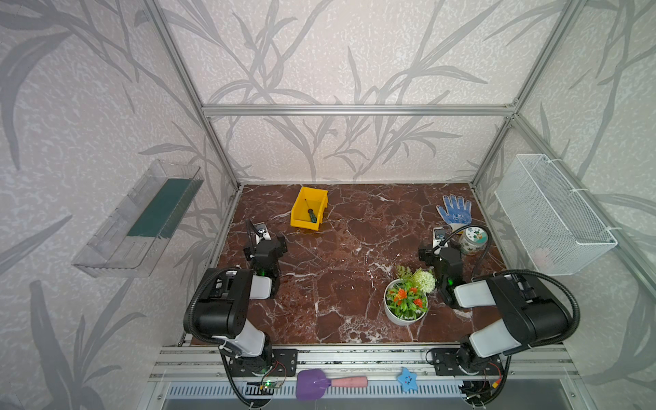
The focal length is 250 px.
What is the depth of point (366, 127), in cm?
105.1
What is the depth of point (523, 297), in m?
0.524
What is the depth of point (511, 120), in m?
0.977
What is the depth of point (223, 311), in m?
0.459
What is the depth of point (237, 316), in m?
0.457
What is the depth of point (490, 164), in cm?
114.9
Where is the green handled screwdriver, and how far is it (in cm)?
(313, 218), 106.9 cm
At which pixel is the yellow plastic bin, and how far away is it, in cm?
(307, 199), 116.9 cm
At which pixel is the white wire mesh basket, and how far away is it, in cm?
(562, 234), 63.8 cm
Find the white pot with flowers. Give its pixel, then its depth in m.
(405, 298), 0.690 m
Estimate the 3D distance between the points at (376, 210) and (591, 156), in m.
0.715
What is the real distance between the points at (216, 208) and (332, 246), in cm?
55.3
